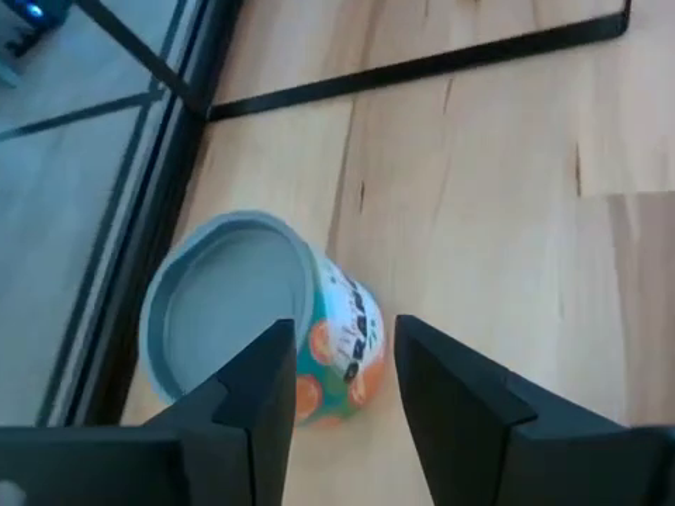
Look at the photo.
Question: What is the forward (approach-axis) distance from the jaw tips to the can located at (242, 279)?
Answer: The can located at (242, 279): 42 mm.

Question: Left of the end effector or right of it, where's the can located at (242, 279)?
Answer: That's left.

